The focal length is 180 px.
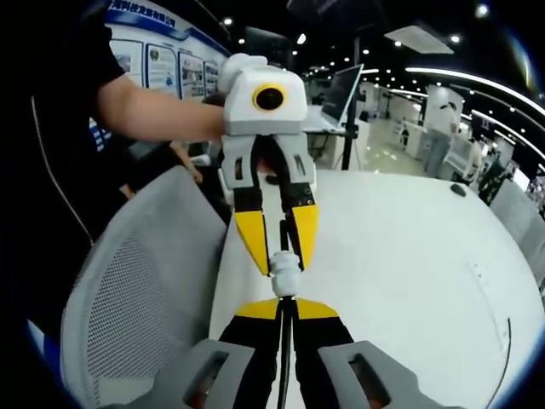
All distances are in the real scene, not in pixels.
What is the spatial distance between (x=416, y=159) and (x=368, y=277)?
13.871ft

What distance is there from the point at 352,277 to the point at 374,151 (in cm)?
389.7

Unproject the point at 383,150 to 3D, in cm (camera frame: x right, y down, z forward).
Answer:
(234.3, -138.6, 343.3)

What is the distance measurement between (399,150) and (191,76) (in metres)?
4.614

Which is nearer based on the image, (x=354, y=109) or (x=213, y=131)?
(x=213, y=131)

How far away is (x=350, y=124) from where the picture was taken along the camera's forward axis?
618 millimetres

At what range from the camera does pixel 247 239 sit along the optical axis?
0.418 feet

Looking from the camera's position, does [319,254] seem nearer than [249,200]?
No

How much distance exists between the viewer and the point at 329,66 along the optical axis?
3815 millimetres

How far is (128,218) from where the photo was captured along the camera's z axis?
181 mm

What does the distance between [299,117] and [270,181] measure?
0.380 meters

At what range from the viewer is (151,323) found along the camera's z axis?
152 millimetres

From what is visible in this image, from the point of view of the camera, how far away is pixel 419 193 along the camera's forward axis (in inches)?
19.67

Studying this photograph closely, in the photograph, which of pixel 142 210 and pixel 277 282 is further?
pixel 142 210

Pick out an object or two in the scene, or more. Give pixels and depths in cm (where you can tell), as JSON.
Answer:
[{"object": "cable", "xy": [285, 358]}, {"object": "gland", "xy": [285, 268], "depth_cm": 11.9}, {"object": "grey mesh chair", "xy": [127, 289]}]

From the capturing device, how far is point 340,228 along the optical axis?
371mm

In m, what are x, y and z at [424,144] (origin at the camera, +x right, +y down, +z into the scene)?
(3.040, -1.416, 2.694)

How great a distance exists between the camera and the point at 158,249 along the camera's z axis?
8.41 inches
